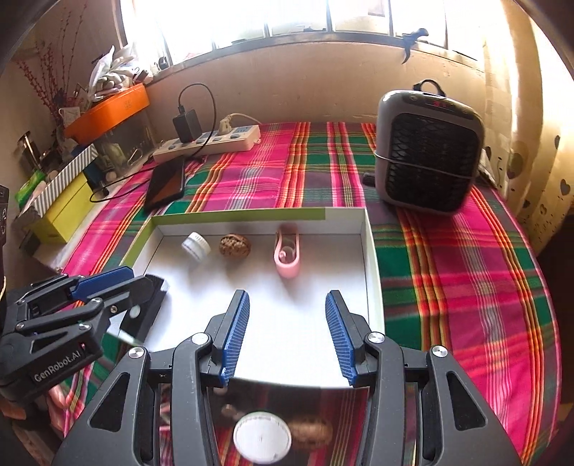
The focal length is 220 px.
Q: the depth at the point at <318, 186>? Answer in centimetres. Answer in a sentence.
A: Relative to the camera, the point at <318, 186> sits at a depth of 27.9 centimetres.
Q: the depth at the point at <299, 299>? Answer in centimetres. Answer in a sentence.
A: Relative to the camera, the point at <299, 299> sits at a depth of 17.8 centimetres.
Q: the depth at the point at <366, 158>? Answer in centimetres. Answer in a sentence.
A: Relative to the camera, the point at <366, 158> sits at a depth of 31.7 centimetres.
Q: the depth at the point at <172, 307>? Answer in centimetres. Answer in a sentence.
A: Relative to the camera, the point at <172, 307> sits at a depth of 18.6 centimetres.
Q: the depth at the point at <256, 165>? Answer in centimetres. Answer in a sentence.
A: Relative to the camera, the point at <256, 165> sits at a depth of 33.8 centimetres.
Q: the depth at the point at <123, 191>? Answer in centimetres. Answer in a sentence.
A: Relative to the camera, the point at <123, 191> sits at a depth of 37.8 centimetres.
